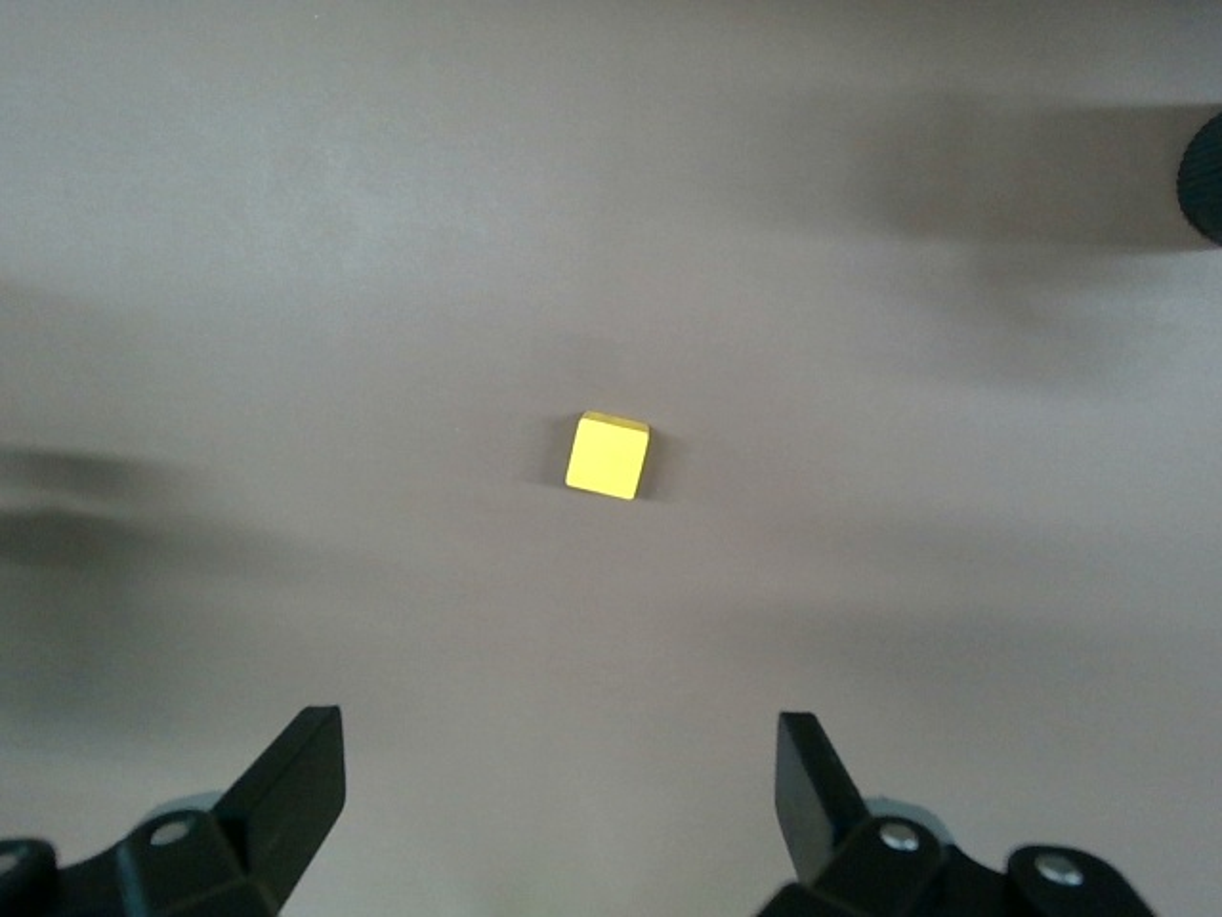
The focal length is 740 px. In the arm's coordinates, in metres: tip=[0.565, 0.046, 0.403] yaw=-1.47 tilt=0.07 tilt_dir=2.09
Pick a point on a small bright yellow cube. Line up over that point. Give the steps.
Small bright yellow cube: pixel (608, 444)
Where the gripper would land: (628, 472)
Offset right in the image ≈ -0.014 m
Offset up in the image ≈ 0.020 m
Image right, in the arm's axes = (cos(yaw), sin(yaw)) = (cos(-1.47), sin(-1.47)) = (0.101, -0.995)
Image up, in the arm's axes = (-sin(yaw), cos(yaw)) = (0.995, 0.101)
Move = offset right × image right + offset up × image up = -0.014 × (0.101, -0.995) + 0.020 × (0.995, 0.101) = (0.018, 0.016) m
Target = tip + move = (0.565, 0.046) + (0.018, 0.016) = (0.583, 0.062) m
Length of the move = √(0.018² + 0.016²) = 0.024 m
Lined up before moving (within 0.02 m)? 0.024 ≥ 0.02, so no
